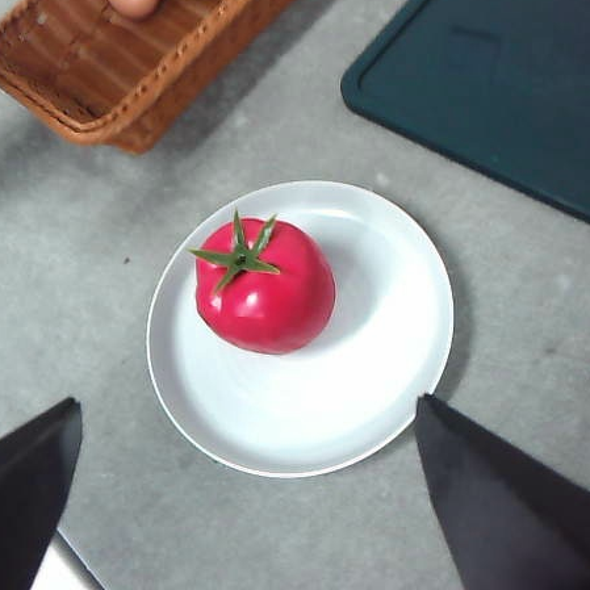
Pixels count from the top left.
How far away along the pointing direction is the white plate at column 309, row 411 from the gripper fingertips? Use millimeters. 183
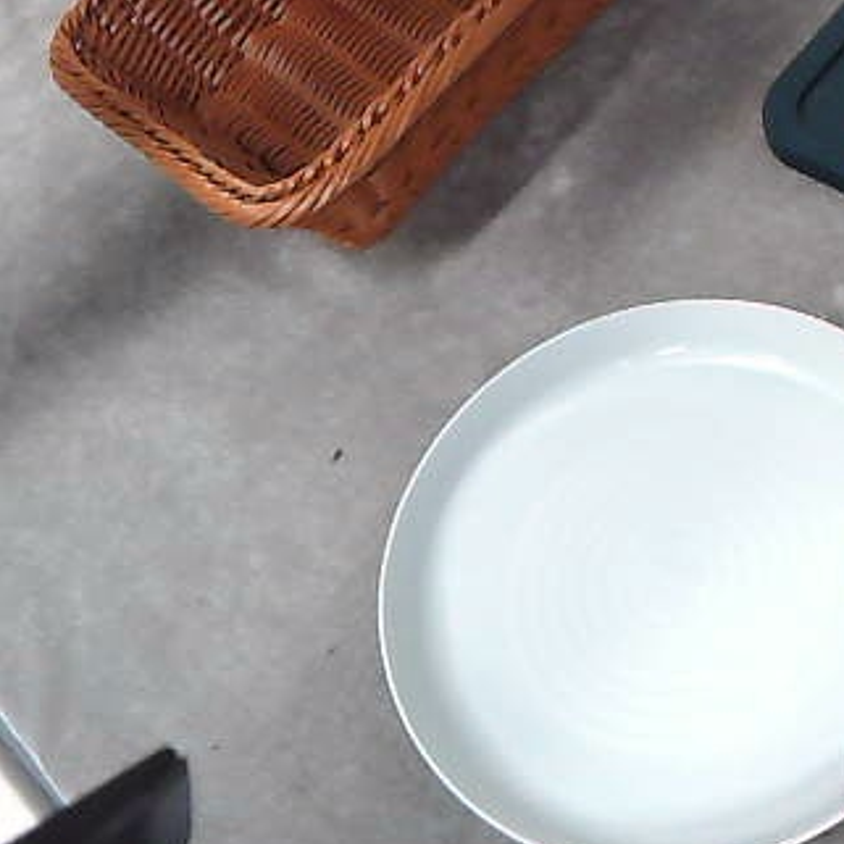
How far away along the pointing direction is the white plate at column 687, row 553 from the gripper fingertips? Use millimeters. 236
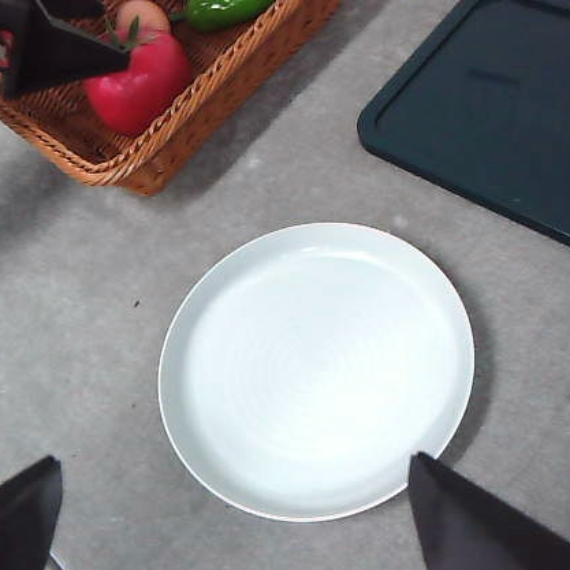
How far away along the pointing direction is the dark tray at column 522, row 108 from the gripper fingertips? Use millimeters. 316
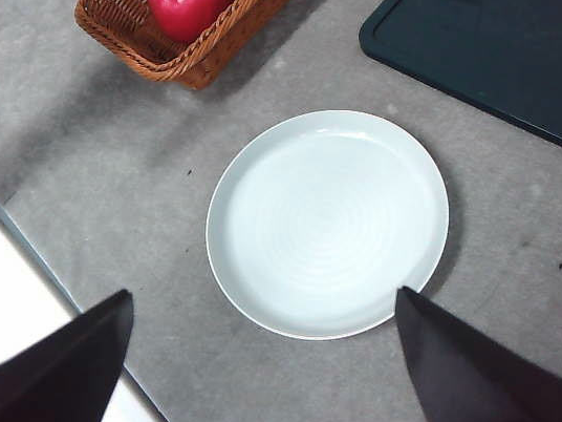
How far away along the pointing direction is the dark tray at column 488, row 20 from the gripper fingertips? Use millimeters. 317
